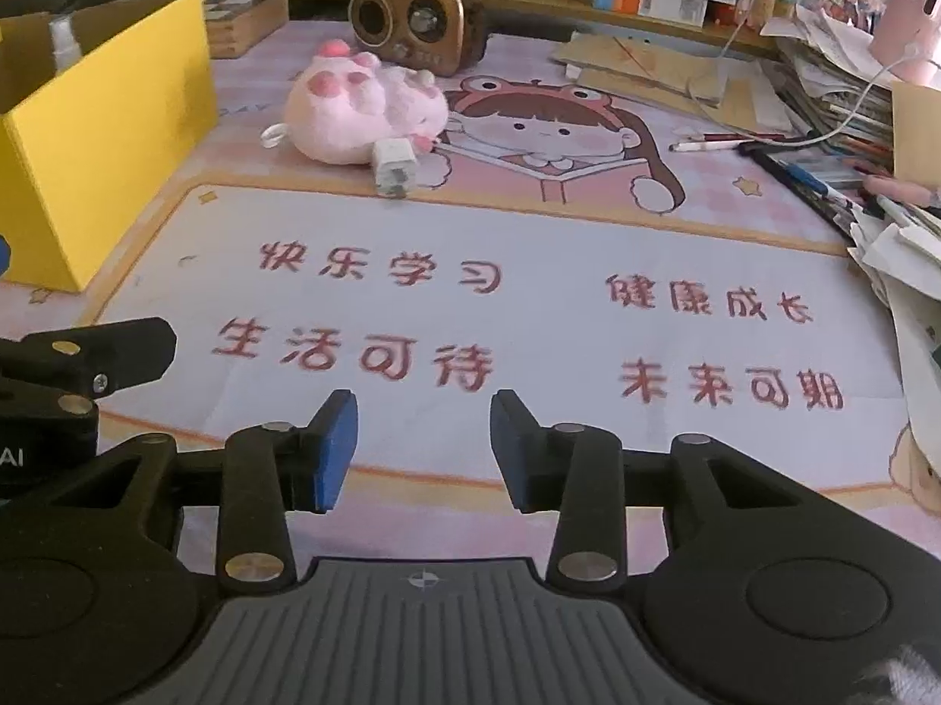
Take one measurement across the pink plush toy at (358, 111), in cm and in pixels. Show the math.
Physical size ≈ 10.3 cm
Endpoints: (290, 88), (435, 139)
Apparent size = √((435 − 290)² + (139 − 88)²) = 154 px
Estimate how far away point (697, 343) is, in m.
0.273
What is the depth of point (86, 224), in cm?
28.6
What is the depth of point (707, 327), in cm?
28.2
